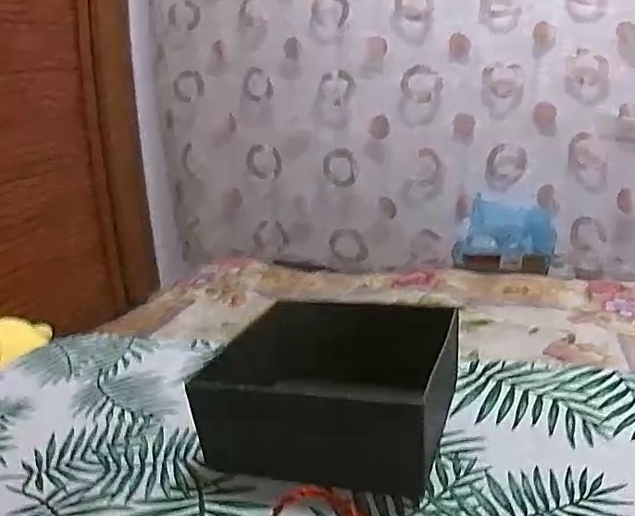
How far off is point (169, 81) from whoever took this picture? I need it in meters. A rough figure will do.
2.38 meters or so.
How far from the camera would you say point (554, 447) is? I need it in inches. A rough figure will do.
The depth is 11 inches.
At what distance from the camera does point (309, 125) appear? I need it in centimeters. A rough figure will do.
I'd say 225 centimeters.
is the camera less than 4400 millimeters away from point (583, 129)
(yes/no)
yes
